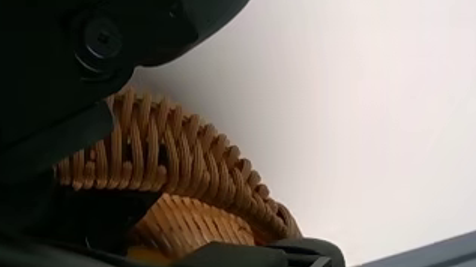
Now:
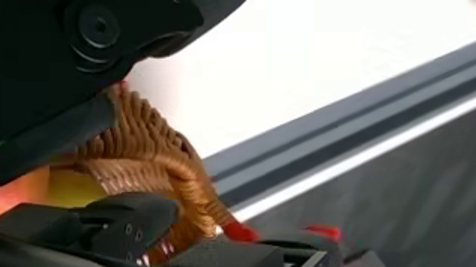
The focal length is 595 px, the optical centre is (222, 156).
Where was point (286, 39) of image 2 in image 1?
[356, 177]
